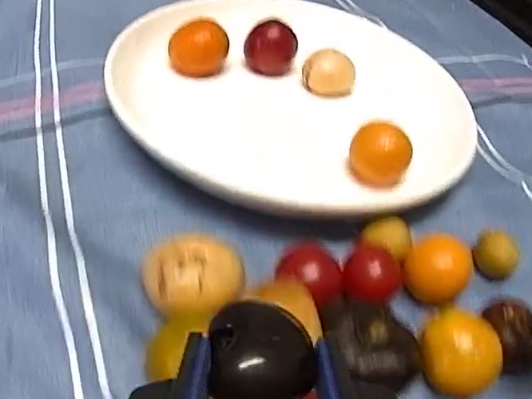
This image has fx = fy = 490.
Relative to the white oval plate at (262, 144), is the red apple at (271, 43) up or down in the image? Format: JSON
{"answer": "up"}
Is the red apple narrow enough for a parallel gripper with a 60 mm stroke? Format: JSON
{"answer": true}
